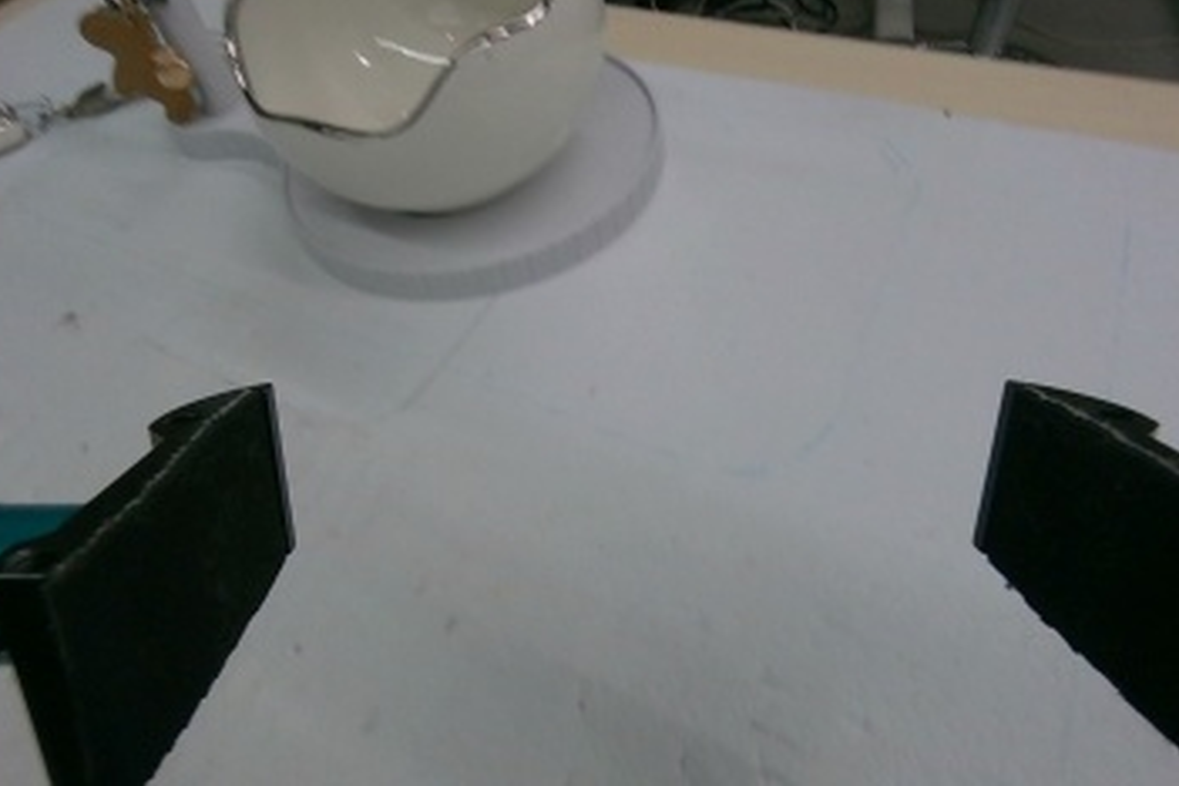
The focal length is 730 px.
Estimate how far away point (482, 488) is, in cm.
23.0
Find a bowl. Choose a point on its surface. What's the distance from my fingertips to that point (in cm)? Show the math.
Where the fingertips would meet: at (611, 424), depth: about 11.2 cm
Bowl: at (482, 41), depth: about 21.8 cm
Forward = object depth - fingertip depth = 21.8 - 11.2 = 10.6 cm
Right of the fingertips: about -3.0 cm
Down from the fingertips: about -10.8 cm
Distance = sqrt(forward^2 + right^2 + down^2) = sqrt(10.6^2 + (-3.0)^2 + (-10.8)^2) = 15.4 cm
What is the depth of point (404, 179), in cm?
24.9
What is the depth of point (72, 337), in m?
0.298
